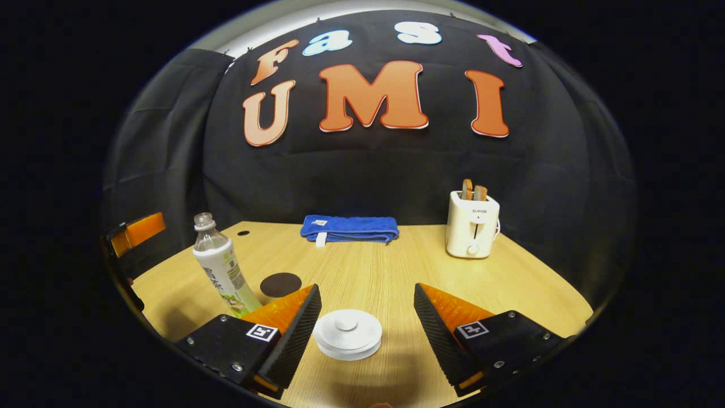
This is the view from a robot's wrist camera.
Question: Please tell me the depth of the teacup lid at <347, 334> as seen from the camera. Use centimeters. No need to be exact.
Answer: 15

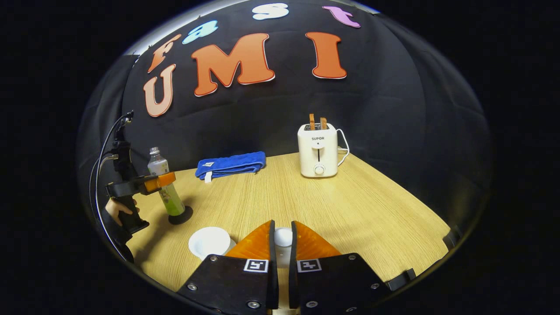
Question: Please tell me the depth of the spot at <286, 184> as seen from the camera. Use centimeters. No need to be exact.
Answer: 43

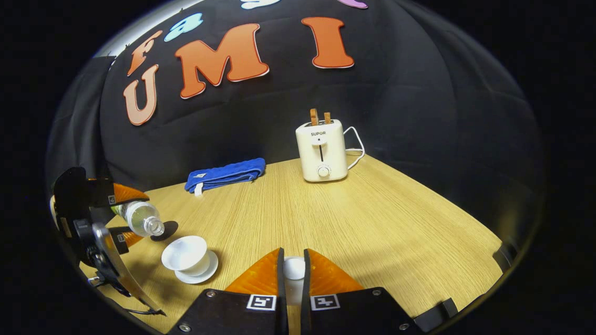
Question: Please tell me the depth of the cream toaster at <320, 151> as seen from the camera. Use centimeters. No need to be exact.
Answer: 40

